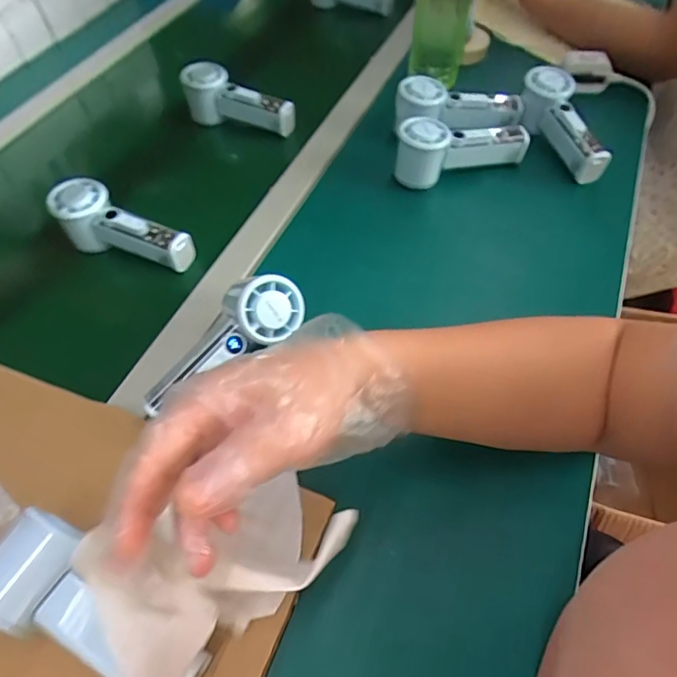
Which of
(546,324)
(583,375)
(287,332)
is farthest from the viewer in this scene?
(287,332)

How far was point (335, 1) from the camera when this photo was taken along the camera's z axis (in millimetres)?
855

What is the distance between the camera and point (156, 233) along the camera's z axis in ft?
1.634

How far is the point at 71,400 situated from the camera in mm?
406

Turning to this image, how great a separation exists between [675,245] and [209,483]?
85.3cm

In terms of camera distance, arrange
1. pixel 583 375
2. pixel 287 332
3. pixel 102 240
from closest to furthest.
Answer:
pixel 583 375
pixel 287 332
pixel 102 240

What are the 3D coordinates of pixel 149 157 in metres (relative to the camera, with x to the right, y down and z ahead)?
(-0.491, -0.470, 1.275)

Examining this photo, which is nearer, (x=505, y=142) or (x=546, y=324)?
(x=546, y=324)

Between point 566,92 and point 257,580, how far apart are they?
594 millimetres

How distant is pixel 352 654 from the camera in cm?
34.8

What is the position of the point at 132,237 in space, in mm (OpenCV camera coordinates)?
(-209, -103, 499)

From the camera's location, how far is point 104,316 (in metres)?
0.557

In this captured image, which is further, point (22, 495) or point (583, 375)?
point (22, 495)

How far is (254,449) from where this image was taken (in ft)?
0.694

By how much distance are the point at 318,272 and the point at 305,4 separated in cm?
57.7

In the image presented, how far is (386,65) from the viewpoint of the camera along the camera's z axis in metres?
0.710

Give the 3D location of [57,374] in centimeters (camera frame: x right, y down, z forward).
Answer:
(-33.1, 4.3, 57.8)

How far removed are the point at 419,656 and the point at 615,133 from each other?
0.801 m

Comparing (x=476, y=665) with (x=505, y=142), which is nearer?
(x=476, y=665)

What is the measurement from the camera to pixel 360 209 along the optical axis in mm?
607

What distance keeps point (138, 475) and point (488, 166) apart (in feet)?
1.695

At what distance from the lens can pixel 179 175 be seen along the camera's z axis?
1334 millimetres

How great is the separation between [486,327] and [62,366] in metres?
0.491
